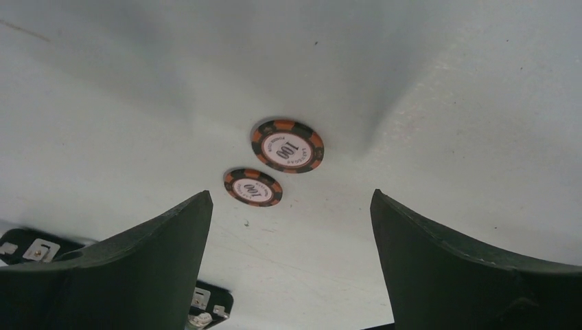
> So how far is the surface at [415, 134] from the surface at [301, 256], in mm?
Somewhere around 180 mm.
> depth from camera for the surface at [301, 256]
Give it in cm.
That's 28.0 cm.
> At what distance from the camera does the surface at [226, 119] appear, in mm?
It's roughly 154 mm from the lens.
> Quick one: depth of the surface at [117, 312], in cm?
Depth: 6.9 cm.
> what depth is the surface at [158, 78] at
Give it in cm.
Approximately 14.1 cm.
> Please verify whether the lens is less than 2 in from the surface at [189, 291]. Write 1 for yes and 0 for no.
0
